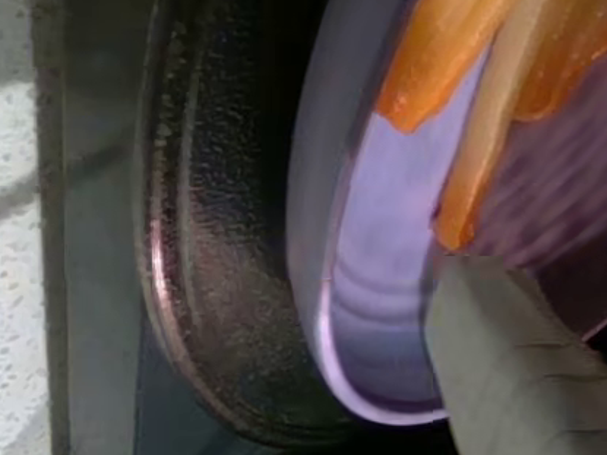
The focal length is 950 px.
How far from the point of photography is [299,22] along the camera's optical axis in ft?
0.50

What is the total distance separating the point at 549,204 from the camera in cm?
25.8

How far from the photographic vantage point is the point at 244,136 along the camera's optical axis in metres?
0.16

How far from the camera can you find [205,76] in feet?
0.48

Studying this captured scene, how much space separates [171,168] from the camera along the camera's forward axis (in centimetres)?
15.0

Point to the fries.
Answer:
(527, 3)

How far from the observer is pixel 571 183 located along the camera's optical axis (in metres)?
0.26

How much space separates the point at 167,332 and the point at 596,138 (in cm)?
12.6

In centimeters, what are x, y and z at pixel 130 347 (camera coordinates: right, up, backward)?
(-3.7, -2.6, -20.6)

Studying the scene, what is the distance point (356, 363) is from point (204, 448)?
0.07 metres

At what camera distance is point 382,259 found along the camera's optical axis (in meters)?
0.22

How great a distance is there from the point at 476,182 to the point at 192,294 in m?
0.07

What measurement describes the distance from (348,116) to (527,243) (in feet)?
0.42

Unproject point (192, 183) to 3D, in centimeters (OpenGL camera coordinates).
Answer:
(-1.9, 0.7, -15.9)

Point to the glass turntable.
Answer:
[212,252]

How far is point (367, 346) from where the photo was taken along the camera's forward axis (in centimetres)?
20.9
